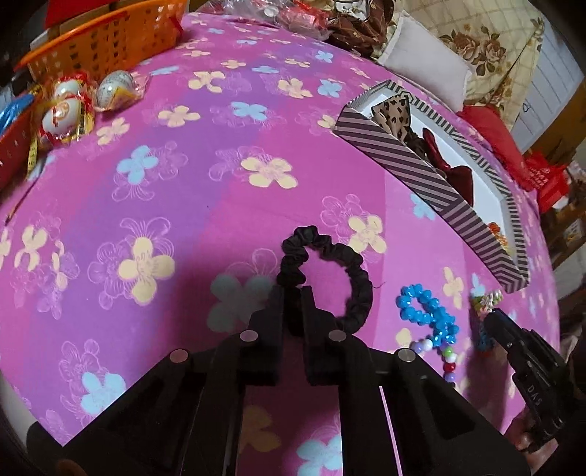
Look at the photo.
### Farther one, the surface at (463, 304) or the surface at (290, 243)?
surface at (463, 304)

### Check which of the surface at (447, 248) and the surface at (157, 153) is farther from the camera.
surface at (447, 248)

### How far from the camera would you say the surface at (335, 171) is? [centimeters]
18.9

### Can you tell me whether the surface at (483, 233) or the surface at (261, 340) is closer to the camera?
surface at (261, 340)

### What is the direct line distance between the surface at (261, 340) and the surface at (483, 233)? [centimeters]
24.5

